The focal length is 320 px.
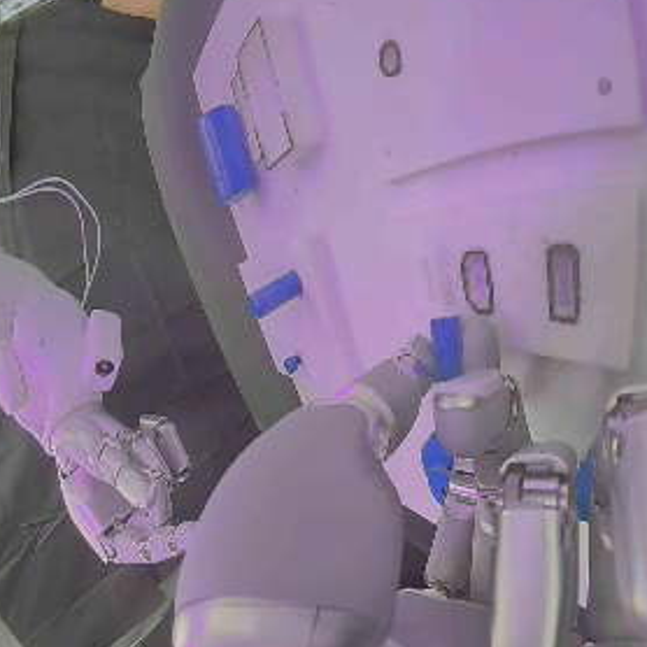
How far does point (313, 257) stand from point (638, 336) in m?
0.187

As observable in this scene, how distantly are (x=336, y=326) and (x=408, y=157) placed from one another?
4.56 inches

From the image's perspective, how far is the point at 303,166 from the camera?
0.207m

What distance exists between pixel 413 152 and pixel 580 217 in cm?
7.1

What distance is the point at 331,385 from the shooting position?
262 millimetres

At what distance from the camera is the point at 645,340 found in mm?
69

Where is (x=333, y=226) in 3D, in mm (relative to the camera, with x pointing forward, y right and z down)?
(201, 5, -49)

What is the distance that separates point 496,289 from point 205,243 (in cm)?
45.4

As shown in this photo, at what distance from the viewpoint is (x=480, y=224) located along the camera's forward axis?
0.112 metres

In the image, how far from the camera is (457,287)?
130 mm

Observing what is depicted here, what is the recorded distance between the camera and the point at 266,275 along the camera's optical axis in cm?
28.7

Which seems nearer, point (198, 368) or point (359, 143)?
point (359, 143)

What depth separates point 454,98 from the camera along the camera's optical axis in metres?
0.103

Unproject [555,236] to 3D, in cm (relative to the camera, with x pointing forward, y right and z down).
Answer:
(8.7, 7.5, -2.8)

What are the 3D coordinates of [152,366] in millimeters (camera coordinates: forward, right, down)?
(983, -560, 85)

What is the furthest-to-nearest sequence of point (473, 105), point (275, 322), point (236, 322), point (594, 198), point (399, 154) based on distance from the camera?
point (236, 322), point (275, 322), point (399, 154), point (473, 105), point (594, 198)

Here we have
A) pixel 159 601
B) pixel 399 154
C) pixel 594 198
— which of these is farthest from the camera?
pixel 159 601

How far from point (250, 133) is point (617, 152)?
0.222 m

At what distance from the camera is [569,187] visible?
0.082 metres

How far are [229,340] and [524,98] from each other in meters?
0.560

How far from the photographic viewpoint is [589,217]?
0.075 metres

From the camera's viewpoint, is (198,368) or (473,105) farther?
(198,368)

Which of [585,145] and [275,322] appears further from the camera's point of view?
[275,322]
